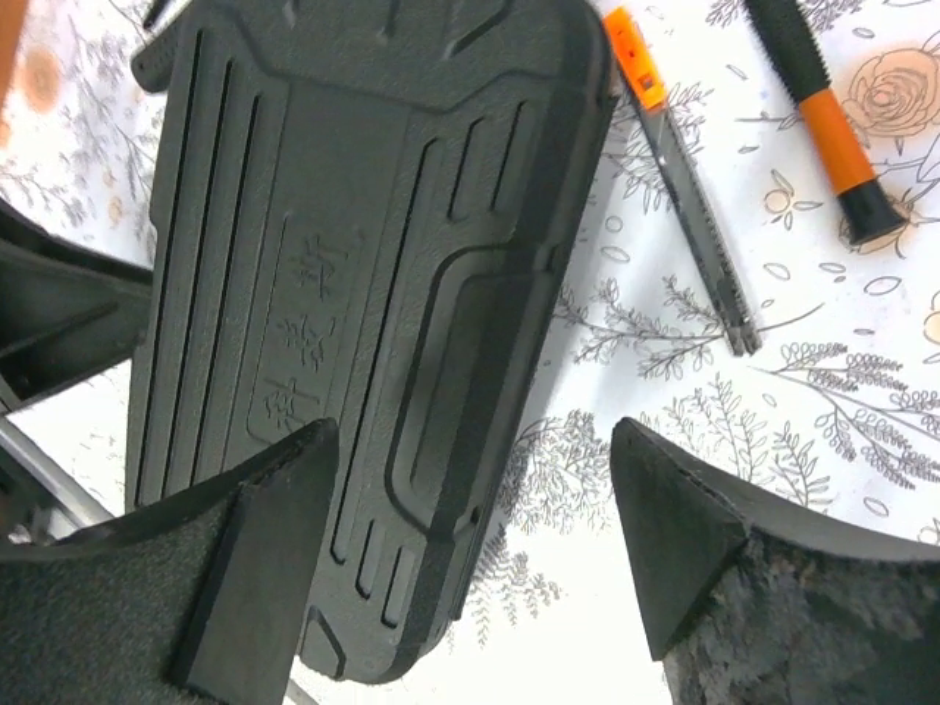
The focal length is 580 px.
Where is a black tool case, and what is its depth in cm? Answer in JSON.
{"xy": [376, 165], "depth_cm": 17.1}
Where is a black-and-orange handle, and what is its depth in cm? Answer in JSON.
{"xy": [795, 47], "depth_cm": 17.7}
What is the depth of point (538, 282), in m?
0.175
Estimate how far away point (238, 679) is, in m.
0.089
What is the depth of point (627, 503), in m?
0.130
